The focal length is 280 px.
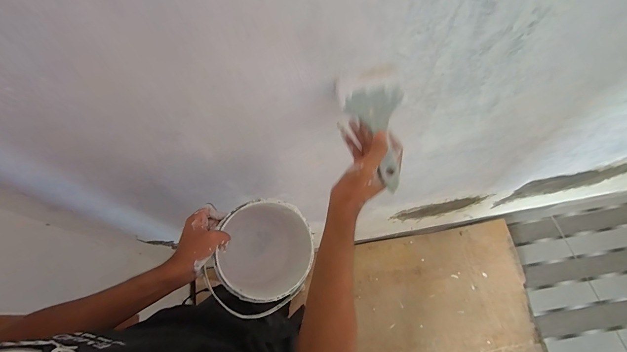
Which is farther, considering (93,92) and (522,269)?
(522,269)

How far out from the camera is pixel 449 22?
37.5 cm

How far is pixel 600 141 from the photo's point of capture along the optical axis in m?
0.837

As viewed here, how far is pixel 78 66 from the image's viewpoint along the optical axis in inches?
14.13

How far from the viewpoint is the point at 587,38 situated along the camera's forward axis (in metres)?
0.445

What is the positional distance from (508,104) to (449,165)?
25.8cm

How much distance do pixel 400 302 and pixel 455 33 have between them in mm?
1318

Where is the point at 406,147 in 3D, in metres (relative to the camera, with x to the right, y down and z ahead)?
(0.216, -0.066, 0.659)

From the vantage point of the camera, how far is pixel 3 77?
34.7cm

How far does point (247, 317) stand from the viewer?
19.51 inches

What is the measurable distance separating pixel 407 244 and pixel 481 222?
405mm

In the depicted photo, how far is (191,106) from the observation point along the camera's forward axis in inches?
17.55

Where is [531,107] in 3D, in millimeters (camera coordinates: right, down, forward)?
(461, -145, 600)

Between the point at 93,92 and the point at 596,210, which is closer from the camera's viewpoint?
the point at 93,92

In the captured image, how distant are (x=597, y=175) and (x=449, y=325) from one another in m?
0.906

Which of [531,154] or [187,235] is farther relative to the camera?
[531,154]

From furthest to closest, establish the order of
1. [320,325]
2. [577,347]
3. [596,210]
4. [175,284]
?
1. [596,210]
2. [577,347]
3. [175,284]
4. [320,325]

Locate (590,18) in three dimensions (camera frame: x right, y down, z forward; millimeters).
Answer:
(396, -226, 407)

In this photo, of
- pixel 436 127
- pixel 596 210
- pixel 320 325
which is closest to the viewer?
pixel 320 325

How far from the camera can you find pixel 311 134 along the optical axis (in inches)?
22.36

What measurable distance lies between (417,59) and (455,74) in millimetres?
89

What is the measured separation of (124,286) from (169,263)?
6.4 cm

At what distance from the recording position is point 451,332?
4.456 feet
